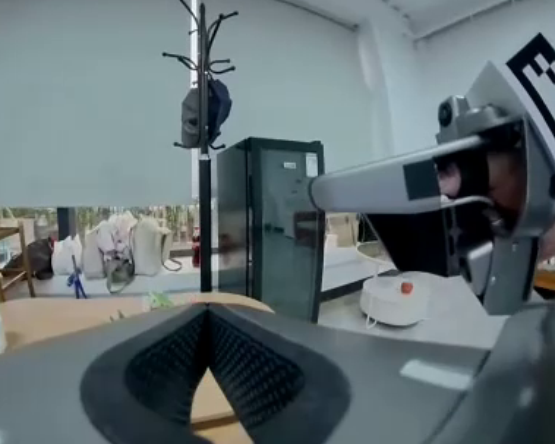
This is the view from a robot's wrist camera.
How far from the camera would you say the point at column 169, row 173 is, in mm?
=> 1198 millimetres.
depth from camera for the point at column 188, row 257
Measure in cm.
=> 138.9 centimetres.
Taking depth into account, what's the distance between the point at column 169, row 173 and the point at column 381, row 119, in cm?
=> 201.5 centimetres.
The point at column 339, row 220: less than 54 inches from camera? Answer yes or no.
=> No.
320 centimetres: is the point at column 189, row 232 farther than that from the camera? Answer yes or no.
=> No.
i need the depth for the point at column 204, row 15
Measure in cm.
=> 73.6 centimetres.
